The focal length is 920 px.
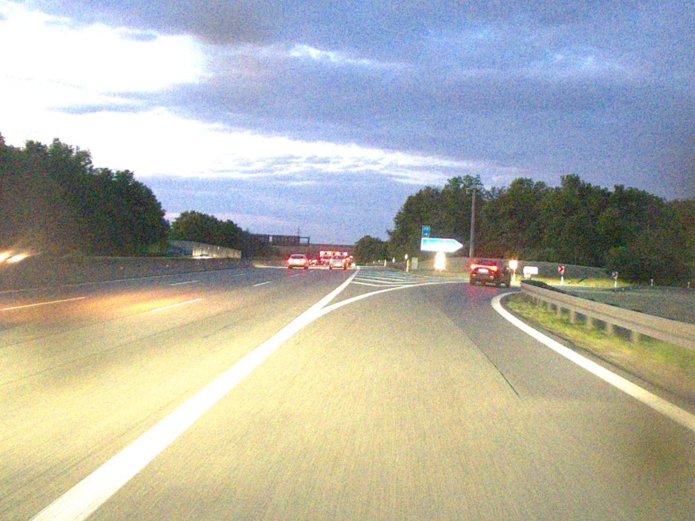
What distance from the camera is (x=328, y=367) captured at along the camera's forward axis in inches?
477

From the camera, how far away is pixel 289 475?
20.4 ft

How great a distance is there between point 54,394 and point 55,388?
1.30 ft

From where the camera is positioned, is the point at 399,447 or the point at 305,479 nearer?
the point at 305,479

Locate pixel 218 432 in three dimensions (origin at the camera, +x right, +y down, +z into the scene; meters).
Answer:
(-1.06, 1.35, 7.68)

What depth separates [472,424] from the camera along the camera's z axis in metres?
8.25

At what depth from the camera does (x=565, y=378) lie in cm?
1147

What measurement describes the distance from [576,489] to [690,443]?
6.30 feet

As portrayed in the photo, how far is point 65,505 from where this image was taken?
18.5 ft

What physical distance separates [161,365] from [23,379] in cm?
191

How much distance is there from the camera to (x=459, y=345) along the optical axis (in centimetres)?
1517

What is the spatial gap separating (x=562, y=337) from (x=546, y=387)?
7.12 metres

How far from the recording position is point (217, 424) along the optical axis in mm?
8070

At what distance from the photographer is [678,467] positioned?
6485 mm

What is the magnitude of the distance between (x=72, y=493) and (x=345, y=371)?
615cm

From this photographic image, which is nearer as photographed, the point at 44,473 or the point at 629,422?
the point at 44,473

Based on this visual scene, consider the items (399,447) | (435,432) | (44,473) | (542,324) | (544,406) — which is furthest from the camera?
(542,324)

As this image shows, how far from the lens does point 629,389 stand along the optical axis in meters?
10.5

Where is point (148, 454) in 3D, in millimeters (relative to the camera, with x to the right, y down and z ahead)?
(-1465, 1367, 6956)

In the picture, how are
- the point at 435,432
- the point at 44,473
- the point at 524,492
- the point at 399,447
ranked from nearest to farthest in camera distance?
the point at 524,492 < the point at 44,473 < the point at 399,447 < the point at 435,432

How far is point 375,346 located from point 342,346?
1.70ft

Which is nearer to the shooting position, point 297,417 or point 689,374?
point 297,417

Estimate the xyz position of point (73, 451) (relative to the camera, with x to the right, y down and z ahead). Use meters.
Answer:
(-2.02, 1.35, 7.04)
